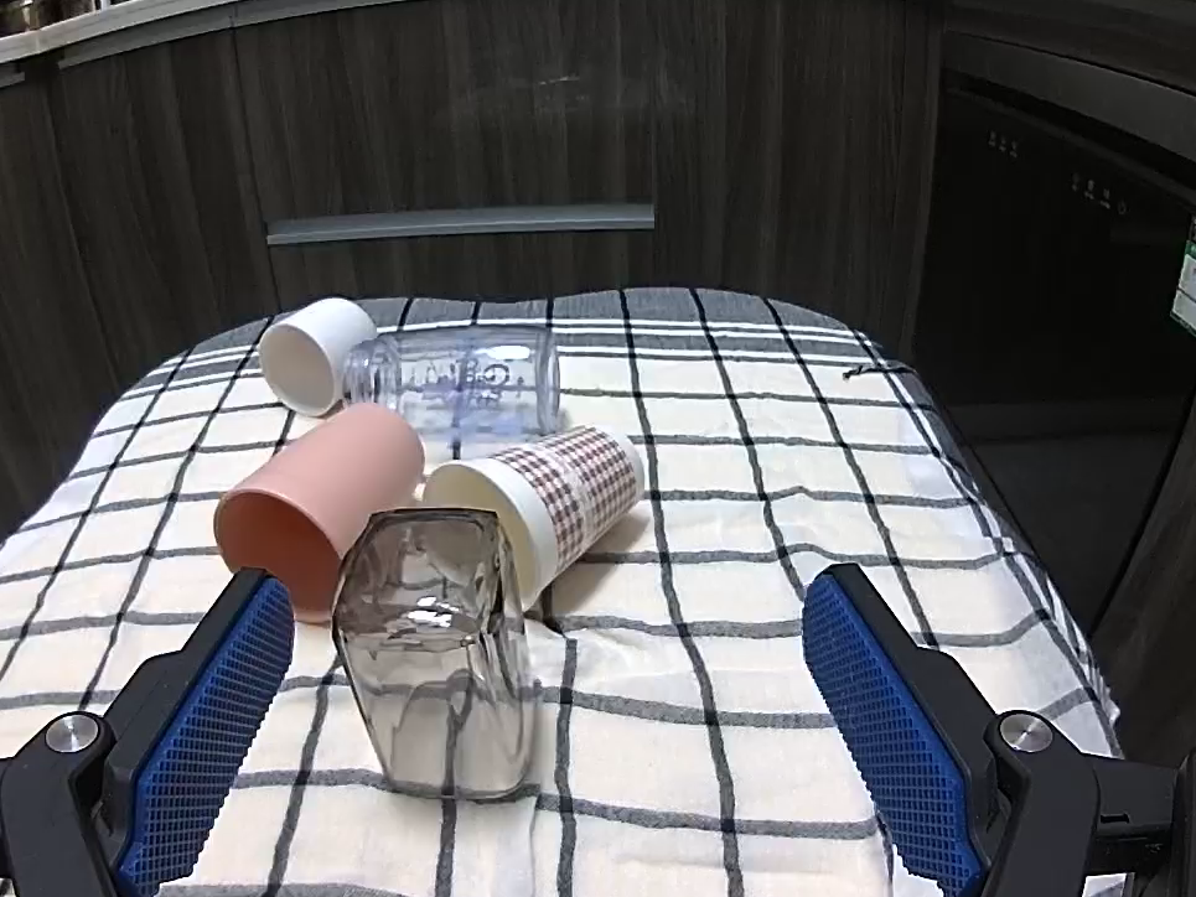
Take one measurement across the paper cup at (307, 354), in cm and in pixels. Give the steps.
Physical size ≈ 8.4 cm
Edge pixels: (281, 402), (340, 298)
Apparent size = √((340 - 281)² + (402 - 298)²) = 120 px
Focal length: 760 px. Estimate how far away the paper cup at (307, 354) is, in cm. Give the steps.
Distance from the camera = focal length · physical size / apparent size = 760 · 8.4 / 120 = 53.2 cm
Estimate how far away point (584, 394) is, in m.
0.516
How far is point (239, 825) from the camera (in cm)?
23.4
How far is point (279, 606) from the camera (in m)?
0.107
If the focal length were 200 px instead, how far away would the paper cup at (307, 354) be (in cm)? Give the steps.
Distance from the camera = focal length · physical size / apparent size = 200 · 8.4 / 120 = 14.0 cm
